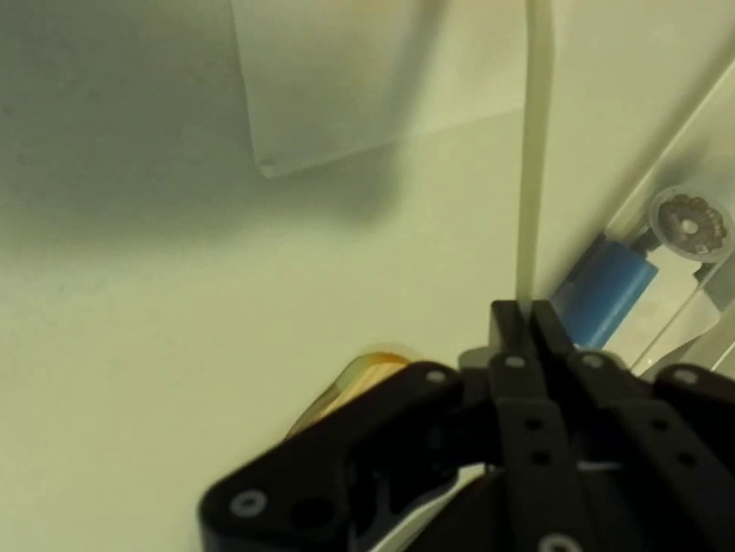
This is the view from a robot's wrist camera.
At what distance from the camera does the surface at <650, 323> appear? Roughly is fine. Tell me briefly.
It's 40cm away.

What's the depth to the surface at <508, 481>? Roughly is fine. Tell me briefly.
Roughly 8cm.

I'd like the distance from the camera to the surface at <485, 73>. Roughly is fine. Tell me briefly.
I'd estimate 19cm.

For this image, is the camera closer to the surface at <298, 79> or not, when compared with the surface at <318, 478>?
No

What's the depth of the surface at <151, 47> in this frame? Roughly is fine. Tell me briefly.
Around 13cm.

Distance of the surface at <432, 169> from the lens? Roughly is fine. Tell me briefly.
21cm from the camera.

